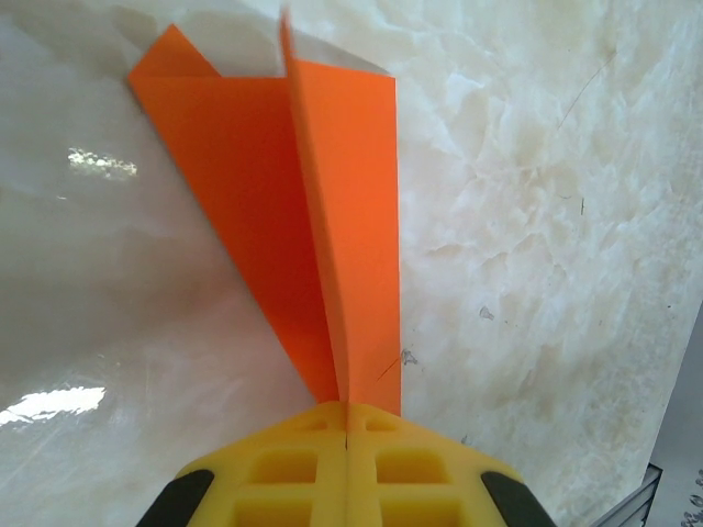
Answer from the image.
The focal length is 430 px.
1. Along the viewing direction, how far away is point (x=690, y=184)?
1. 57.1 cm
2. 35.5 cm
2
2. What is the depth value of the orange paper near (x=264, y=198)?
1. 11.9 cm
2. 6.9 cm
1
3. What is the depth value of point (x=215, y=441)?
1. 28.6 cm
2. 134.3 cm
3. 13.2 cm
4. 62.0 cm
3
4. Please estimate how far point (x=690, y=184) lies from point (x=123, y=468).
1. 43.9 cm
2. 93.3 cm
1
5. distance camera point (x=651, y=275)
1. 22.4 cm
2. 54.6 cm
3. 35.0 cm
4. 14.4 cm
3
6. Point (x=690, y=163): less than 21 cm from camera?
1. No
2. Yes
1
